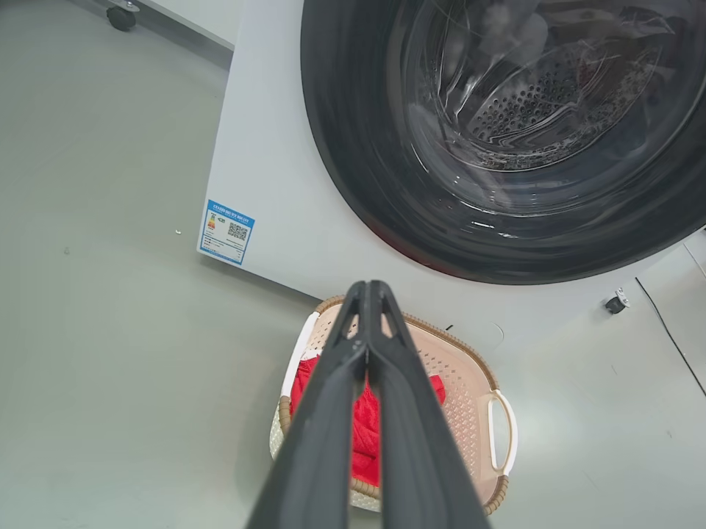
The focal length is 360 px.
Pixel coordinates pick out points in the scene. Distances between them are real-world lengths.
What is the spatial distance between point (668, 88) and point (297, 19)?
1.273ft

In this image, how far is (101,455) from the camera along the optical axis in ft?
1.259

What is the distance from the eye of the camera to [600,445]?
2.521ft

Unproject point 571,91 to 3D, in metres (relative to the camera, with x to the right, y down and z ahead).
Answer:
(0.245, -0.195, 0.391)

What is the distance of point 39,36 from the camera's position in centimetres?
83.2

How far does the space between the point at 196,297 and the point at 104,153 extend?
35.9 cm

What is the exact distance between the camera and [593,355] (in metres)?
1.002

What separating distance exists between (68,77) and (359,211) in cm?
78.8

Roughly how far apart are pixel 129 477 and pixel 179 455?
0.055 meters

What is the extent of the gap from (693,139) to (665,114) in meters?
0.039

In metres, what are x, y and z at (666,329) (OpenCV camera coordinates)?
(1.296, 0.267, 1.372)

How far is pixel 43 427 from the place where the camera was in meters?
0.378

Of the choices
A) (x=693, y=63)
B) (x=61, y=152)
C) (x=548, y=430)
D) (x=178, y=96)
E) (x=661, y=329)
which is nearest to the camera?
(x=693, y=63)

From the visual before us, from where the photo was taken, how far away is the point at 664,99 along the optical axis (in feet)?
1.177

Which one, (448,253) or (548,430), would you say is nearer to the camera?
(448,253)

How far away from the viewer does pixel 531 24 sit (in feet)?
1.176

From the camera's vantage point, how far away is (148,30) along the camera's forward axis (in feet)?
3.535

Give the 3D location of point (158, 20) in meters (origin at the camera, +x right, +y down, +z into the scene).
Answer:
(-0.571, -0.720, 1.063)

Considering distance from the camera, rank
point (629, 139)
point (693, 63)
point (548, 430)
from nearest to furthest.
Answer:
point (693, 63), point (629, 139), point (548, 430)

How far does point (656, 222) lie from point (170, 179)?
793 millimetres

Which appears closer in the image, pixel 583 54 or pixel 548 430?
pixel 583 54

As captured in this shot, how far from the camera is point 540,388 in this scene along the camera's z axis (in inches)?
31.79

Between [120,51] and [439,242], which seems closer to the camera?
[439,242]
